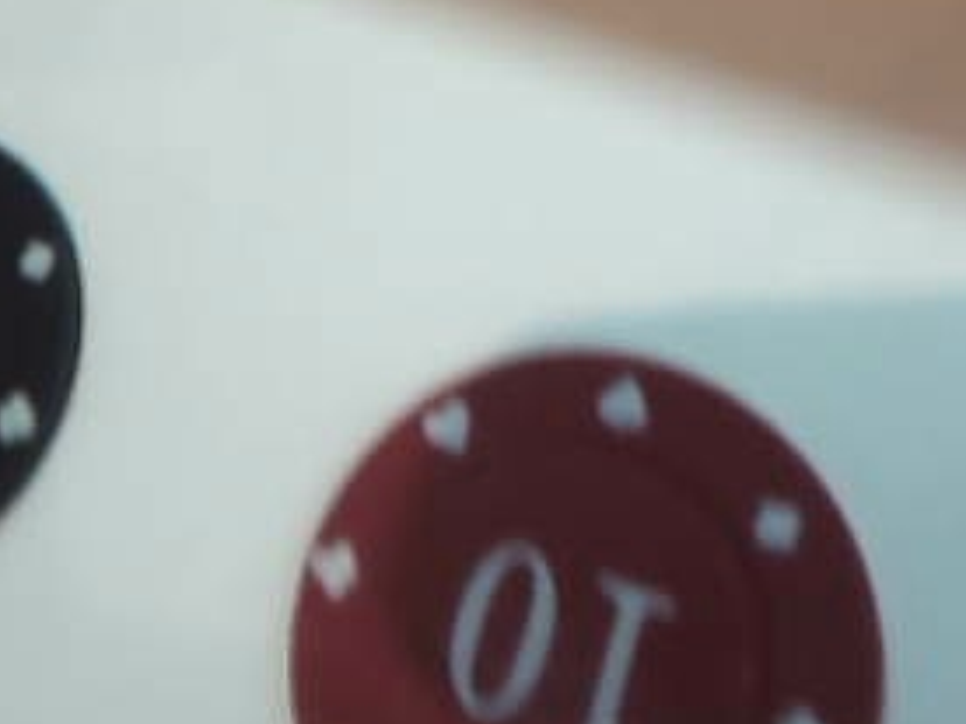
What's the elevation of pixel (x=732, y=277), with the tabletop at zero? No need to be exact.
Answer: 0 millimetres
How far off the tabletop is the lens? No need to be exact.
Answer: 107 millimetres
